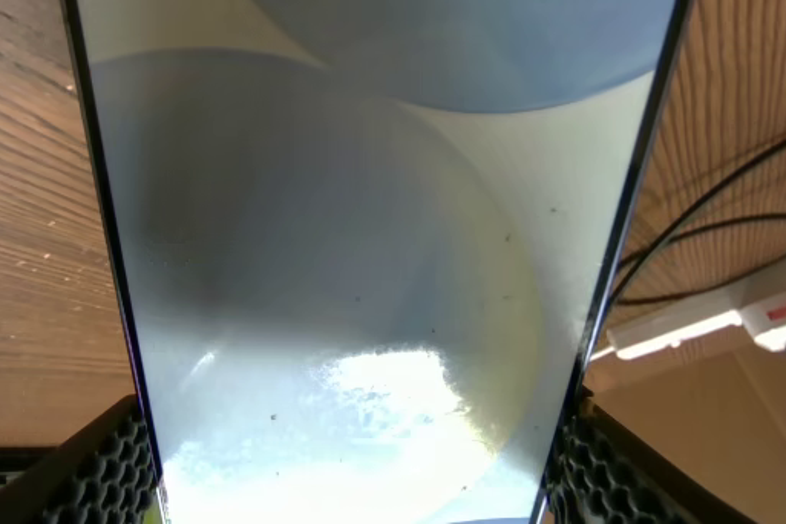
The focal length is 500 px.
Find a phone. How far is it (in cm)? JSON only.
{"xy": [373, 131], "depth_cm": 6.5}
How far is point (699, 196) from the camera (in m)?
0.269
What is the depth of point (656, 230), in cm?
29.7
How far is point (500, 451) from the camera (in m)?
0.089
